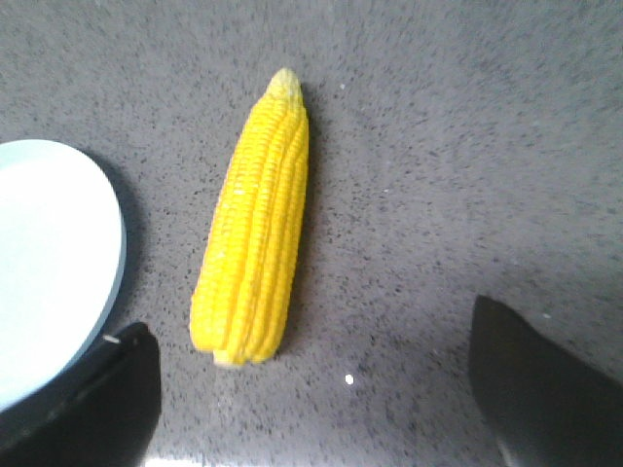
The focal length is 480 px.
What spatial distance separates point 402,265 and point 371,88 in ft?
0.41

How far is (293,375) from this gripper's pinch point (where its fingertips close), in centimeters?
15.9

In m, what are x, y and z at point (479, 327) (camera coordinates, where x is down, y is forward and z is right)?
(0.025, 0.116, 0.041)

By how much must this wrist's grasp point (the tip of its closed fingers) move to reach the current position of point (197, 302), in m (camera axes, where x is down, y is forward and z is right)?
(0.009, 0.129, -0.060)

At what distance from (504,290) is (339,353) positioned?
9.6 cm

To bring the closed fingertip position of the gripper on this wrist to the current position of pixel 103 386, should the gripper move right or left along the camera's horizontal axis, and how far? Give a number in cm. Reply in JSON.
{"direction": "left", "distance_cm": 4.1}

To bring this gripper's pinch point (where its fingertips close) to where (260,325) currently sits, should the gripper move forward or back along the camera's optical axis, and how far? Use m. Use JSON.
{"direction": "forward", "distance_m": 0.123}

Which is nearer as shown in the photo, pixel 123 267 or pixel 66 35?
pixel 123 267

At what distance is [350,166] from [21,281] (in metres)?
0.23

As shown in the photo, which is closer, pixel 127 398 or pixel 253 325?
pixel 127 398

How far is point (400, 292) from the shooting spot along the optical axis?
271mm

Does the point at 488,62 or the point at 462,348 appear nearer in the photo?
the point at 462,348

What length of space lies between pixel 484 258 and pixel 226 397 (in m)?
0.16

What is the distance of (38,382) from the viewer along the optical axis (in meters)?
0.28

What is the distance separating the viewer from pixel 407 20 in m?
0.34

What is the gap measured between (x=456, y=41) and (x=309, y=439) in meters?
0.27

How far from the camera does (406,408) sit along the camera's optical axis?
0.25 m

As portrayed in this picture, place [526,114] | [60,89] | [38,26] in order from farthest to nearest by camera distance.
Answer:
[38,26]
[60,89]
[526,114]

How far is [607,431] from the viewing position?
0.223ft

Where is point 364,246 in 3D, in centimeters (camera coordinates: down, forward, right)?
(1.5, 28.5, 3.3)

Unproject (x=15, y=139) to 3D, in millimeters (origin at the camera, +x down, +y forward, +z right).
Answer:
(-64, 374, -227)

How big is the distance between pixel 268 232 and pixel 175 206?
0.320 feet

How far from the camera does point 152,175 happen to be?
33.5 cm

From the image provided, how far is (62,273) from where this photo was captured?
0.32m

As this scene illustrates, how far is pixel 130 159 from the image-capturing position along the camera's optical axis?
1.130 feet

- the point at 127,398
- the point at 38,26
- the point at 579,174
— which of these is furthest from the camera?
the point at 38,26

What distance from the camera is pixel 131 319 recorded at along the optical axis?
298mm
